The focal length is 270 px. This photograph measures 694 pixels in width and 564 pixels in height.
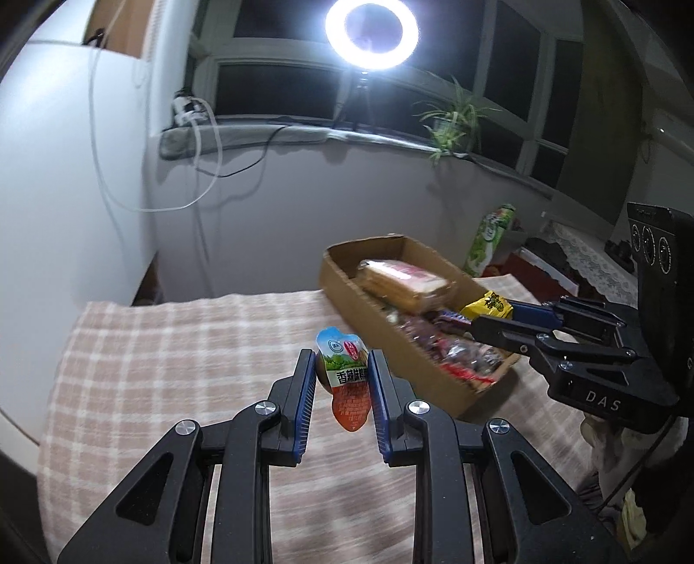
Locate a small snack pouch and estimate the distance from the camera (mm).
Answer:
(344, 382), 105 mm

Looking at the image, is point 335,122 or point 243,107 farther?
point 243,107

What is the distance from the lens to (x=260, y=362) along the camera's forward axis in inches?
10.15

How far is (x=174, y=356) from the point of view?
0.236 meters

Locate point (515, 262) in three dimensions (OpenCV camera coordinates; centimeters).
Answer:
(59.0, -8.9, 76.5)

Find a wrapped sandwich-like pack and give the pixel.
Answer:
(405,282)

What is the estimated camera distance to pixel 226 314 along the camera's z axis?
0.299 m

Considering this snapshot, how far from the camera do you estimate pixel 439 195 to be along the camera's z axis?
777mm

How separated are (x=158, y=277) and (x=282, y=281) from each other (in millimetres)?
390

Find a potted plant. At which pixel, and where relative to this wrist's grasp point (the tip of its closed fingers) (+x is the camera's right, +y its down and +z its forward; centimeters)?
(451, 121), offset (32.2, -52.6, 49.6)

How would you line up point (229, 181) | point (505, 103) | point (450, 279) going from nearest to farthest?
point (450, 279) < point (229, 181) < point (505, 103)

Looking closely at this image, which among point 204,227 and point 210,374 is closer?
point 210,374

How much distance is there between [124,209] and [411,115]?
1.471m

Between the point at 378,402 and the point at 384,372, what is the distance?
0.015 m

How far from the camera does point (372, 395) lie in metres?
0.096

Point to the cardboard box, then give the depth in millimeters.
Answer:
(372,321), 272 millimeters

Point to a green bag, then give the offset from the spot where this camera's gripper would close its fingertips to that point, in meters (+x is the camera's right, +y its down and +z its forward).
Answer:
(492,239), offset (0.553, -0.216, 0.728)

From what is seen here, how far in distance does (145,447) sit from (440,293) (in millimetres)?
364

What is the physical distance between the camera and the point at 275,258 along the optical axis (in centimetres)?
74.2

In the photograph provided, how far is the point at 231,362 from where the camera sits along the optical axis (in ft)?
0.820

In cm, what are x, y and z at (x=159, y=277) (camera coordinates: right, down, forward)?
(-53.7, -3.4, 65.4)

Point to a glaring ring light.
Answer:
(372, 32)

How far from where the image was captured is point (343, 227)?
748mm
